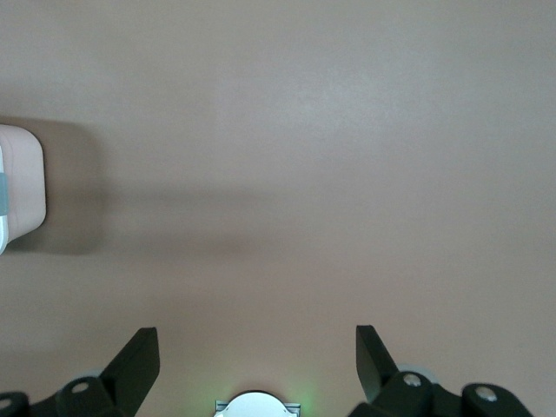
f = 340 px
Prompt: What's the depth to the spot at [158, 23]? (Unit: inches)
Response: 22.8

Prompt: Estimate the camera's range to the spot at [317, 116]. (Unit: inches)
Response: 24.0

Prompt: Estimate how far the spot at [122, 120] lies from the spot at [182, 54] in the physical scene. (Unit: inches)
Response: 6.4

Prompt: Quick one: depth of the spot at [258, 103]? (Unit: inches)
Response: 23.9

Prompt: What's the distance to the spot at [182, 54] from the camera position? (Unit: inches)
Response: 23.2

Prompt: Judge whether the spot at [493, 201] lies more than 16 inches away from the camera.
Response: Yes

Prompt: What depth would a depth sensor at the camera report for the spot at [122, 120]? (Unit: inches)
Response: 24.1

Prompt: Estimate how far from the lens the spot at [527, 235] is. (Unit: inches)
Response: 25.8

